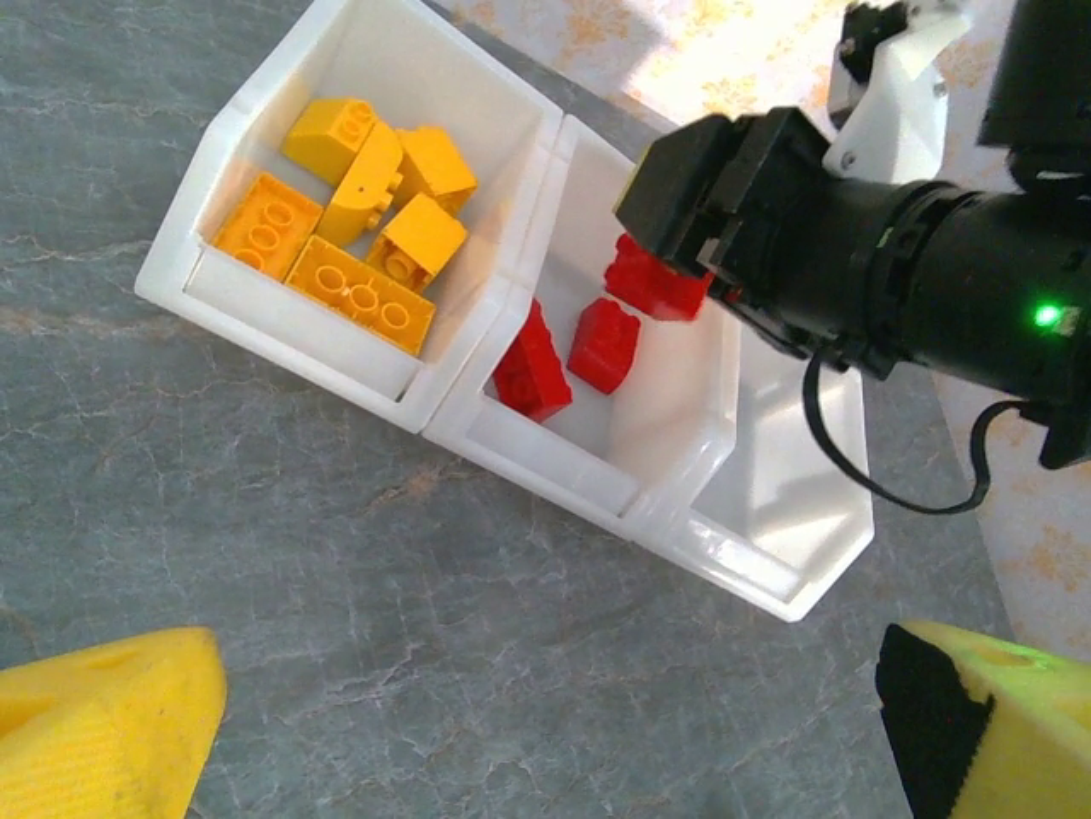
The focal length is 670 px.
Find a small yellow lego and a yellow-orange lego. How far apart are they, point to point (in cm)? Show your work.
Small yellow lego: pixel (421, 238), depth ≈ 31.9 cm
Yellow-orange lego: pixel (328, 273), depth ≈ 29.6 cm
Gap in the image plane ≈ 4.3 cm
Depth gap = 31.9 - 29.6 = 2.3 cm
Straight-line distance = sqrt(gap in the image plane^2 + depth gap^2) = sqrt(4.3^2 + 2.3^2) = 4.9 cm
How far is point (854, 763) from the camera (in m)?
0.400
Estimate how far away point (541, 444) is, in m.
0.300
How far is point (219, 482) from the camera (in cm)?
25.9
